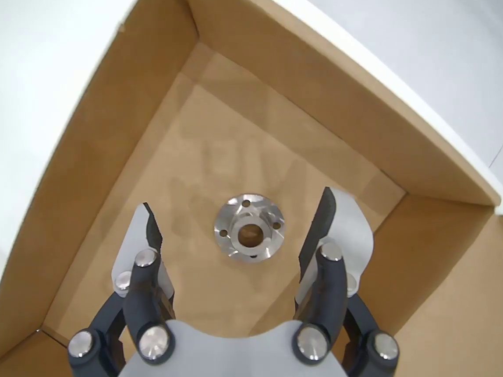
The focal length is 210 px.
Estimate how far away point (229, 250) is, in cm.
16.4
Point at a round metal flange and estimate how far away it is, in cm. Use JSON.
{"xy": [249, 232], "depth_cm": 16.8}
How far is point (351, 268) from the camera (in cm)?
7.9
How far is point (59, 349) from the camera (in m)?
0.186
